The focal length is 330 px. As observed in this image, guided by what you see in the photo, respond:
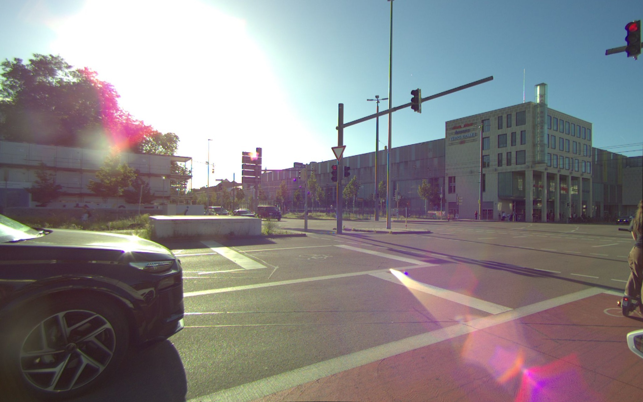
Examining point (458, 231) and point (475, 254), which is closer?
point (475, 254)

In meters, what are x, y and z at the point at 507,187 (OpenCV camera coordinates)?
(35.11, -2.92, 63.02)

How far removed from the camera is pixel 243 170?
3267cm

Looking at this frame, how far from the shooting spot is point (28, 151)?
37892 millimetres

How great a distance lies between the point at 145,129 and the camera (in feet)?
219

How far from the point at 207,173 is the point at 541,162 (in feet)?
197

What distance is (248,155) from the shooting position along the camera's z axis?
32839 mm

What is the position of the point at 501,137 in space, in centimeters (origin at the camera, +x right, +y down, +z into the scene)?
(3437, -1222, 6401)

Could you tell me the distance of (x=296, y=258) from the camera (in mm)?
8350

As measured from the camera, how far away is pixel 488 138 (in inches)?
2599

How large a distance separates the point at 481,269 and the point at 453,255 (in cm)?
184

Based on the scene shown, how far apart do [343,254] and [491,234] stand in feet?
35.6

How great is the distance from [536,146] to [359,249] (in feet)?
207

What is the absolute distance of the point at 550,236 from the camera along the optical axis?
53.5 ft

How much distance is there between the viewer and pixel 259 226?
1538 centimetres

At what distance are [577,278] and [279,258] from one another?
6.56 metres

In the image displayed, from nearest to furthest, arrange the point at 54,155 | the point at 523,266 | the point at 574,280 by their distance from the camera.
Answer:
the point at 574,280, the point at 523,266, the point at 54,155

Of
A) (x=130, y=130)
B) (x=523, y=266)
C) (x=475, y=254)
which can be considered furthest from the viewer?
(x=130, y=130)

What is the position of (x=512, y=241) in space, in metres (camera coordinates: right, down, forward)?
(7.84, 1.50, 13.68)

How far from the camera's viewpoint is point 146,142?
60.7 m

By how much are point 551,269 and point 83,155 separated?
48.6m

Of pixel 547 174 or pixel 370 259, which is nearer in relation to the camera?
pixel 370 259
